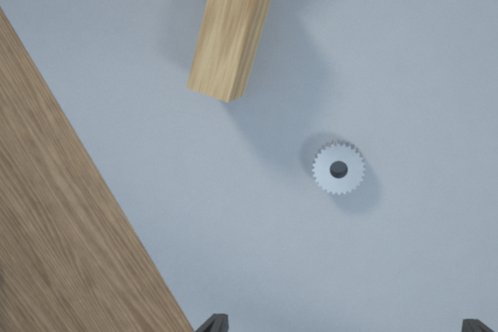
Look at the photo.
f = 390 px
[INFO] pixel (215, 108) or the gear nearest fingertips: gear
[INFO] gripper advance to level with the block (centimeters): 16.7
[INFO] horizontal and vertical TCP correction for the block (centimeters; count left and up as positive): [7.0, 8.9]
